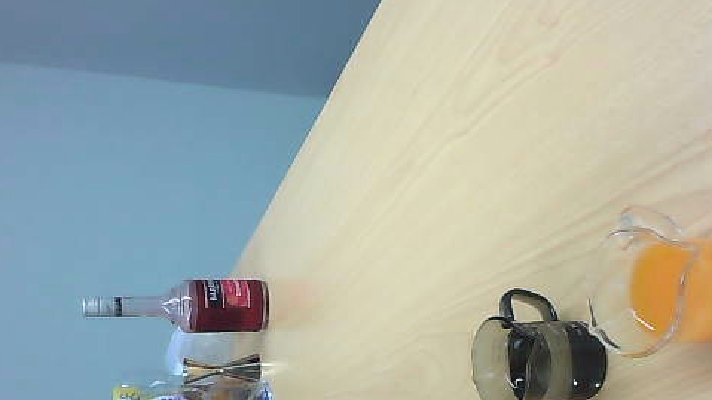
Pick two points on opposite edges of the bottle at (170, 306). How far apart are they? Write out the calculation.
True span ≈ 28.9 cm
Edge pixels: (83, 306), (268, 306)
Apparent span = 268 - 83 = 185 px
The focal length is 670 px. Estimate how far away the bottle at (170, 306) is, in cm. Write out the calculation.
Distance = focal length * true span / apparent span = 670 * 28.9 / 185 = 104.7 cm
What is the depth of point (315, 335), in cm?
91.5
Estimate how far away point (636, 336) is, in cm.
32.8
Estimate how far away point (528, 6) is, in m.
0.479
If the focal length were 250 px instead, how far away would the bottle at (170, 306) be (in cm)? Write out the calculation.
Distance = focal length * true span / apparent span = 250 * 28.9 / 185 = 39.1 cm
